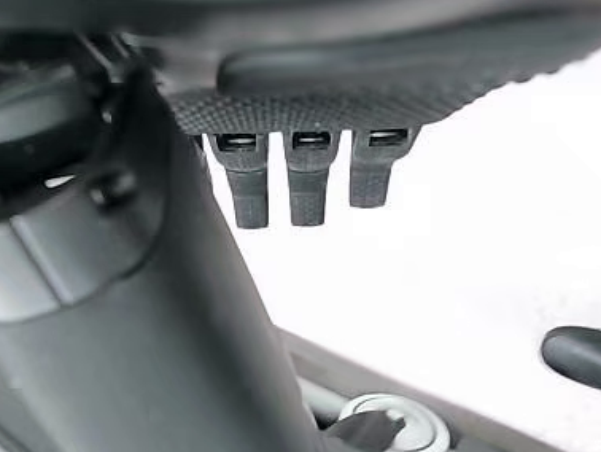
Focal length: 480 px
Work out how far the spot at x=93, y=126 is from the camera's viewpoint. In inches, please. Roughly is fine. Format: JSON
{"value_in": 2}
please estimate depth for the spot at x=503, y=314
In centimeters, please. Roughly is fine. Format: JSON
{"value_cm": 60}
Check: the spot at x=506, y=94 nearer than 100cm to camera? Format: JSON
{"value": true}
